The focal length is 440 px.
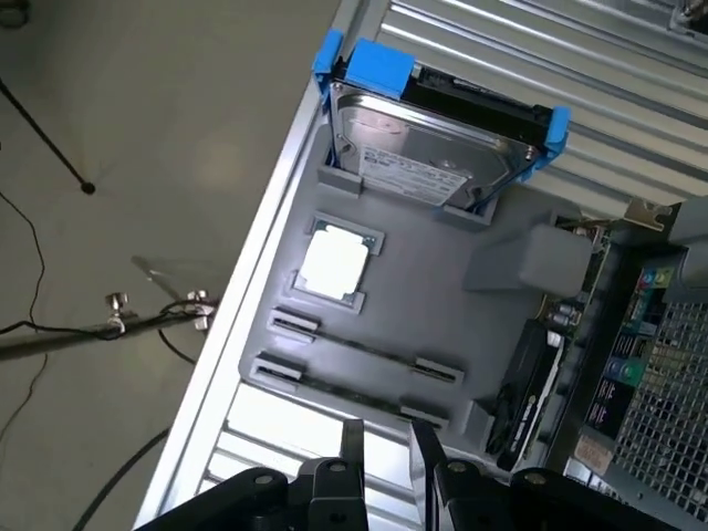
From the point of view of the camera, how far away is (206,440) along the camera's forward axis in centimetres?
33.4

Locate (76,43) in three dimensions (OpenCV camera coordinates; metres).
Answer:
(-0.797, -0.655, 1.242)

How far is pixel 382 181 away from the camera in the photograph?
11.78 inches

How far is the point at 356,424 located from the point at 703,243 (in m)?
0.264

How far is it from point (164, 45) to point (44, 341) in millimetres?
1147

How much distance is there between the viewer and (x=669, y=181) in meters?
0.344

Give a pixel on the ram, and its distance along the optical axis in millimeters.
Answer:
(364, 347), 328 millimeters

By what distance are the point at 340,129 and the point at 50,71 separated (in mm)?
1410

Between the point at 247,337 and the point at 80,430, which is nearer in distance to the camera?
the point at 247,337

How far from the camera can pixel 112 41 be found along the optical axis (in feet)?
4.069

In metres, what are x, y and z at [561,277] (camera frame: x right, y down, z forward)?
(0.095, 0.003, 0.197)

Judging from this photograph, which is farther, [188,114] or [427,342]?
[188,114]

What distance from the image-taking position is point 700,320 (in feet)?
0.831

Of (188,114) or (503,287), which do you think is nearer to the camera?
(503,287)

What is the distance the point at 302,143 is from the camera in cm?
34.8

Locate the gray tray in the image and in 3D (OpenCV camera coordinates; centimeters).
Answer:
(444, 289), at (7.0, 1.4, 33.5)

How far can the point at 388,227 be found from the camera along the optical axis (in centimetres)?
33.7

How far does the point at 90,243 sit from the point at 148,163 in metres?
0.277

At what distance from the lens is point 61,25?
1248mm
